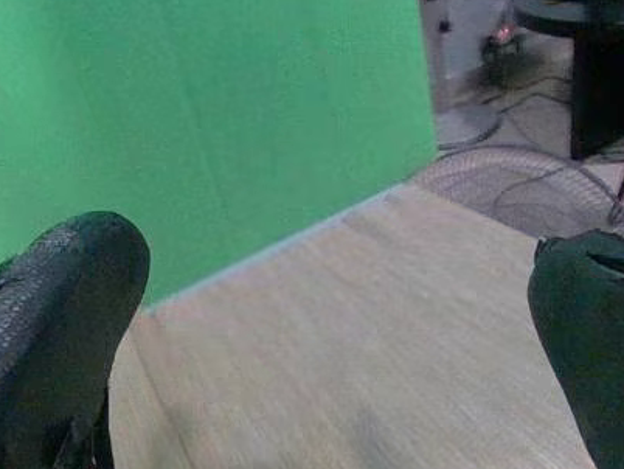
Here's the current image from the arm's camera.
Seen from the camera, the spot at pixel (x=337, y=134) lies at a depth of 42.6 cm.
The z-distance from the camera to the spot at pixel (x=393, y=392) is 30.2 cm.
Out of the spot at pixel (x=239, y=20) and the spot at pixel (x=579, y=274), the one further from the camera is the spot at pixel (x=239, y=20).
